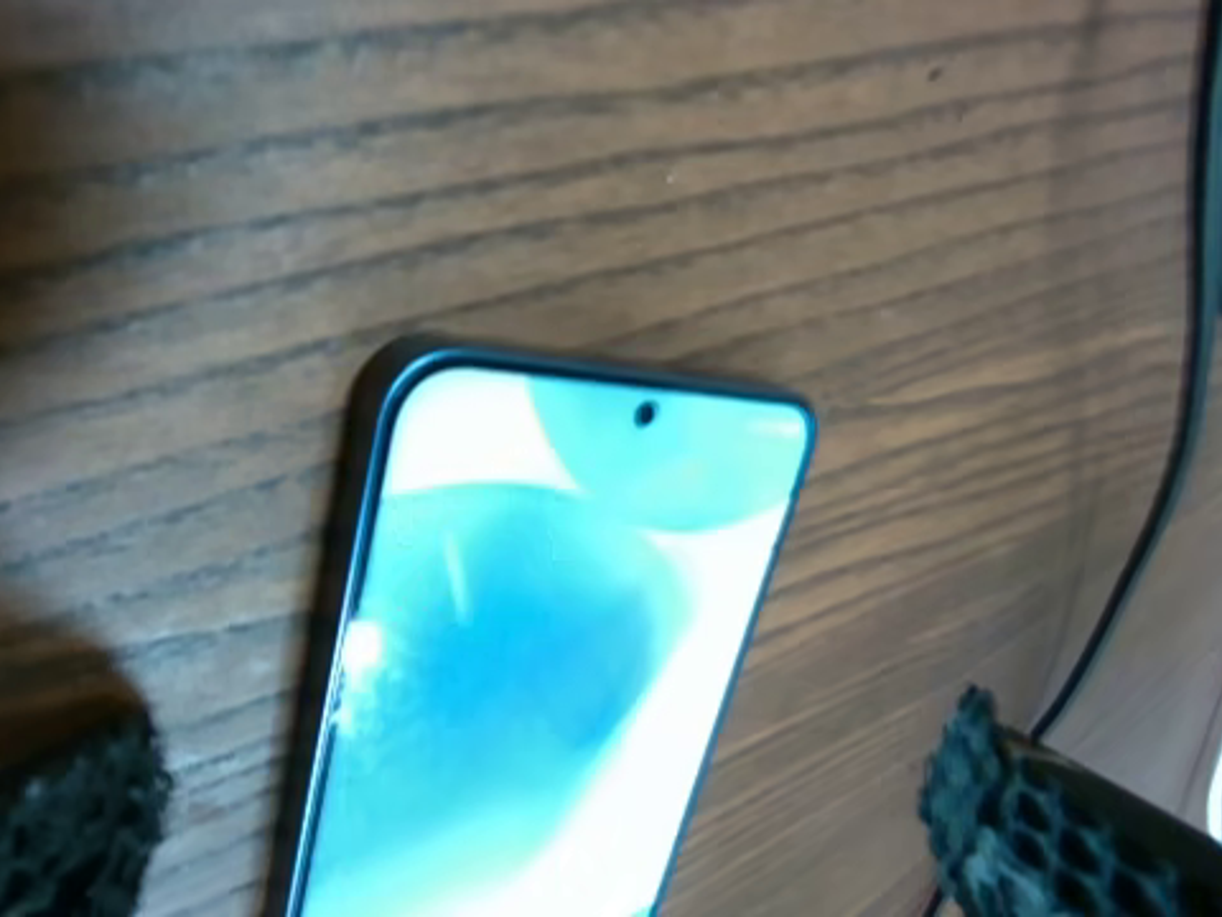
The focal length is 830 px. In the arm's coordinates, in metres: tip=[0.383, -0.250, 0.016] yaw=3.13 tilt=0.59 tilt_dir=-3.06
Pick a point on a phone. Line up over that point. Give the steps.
Phone: at (563, 505)
Spot straight below the gripper: (462, 657)
Offset right in the image ~ 0.016 m
Offset up in the image ~ 0.019 m
Image right, in the arm's axes = (cos(yaw), sin(yaw)) = (cos(3.13), sin(3.13)) = (-1.000, 0.012)
Image up, in the arm's axes = (-sin(yaw), cos(yaw)) = (-0.012, -1.000)
Move = offset right * image right + offset up * image up = 0.016 * (-1.000, 0.012) + 0.019 * (-0.012, -1.000) = (-0.016, -0.019) m
Target = tip + move = (0.383, -0.250) + (-0.016, -0.019) = (0.367, -0.269) m
Length of the move = sqrt((-0.016)**2 + (-0.019)**2) = 0.025 m
Lined up before moving (within 0.02 m)? 0.025 >= 0.02, so no
